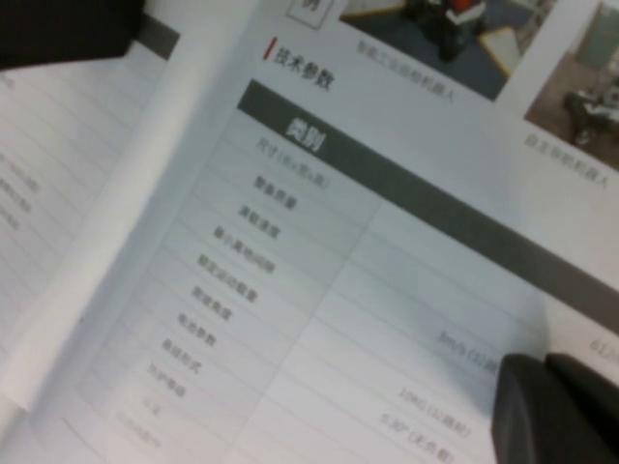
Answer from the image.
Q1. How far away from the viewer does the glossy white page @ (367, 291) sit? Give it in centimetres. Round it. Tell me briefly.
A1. Looks like 14 cm.

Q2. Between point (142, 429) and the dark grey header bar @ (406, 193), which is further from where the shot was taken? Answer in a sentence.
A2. Point (142, 429) is more distant.

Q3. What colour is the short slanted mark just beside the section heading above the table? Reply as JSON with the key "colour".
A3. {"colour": "red"}

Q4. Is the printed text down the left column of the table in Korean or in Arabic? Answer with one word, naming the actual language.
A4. Chinese

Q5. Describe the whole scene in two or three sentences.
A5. A printed booklet or brochure lies open and tilted, showing a table of technical specifications in Chinese with part of another page to the left. Photos of robots with captions run along the top right. Dark objects, probably parts of the gripper, poke in at the top left and bottom right.

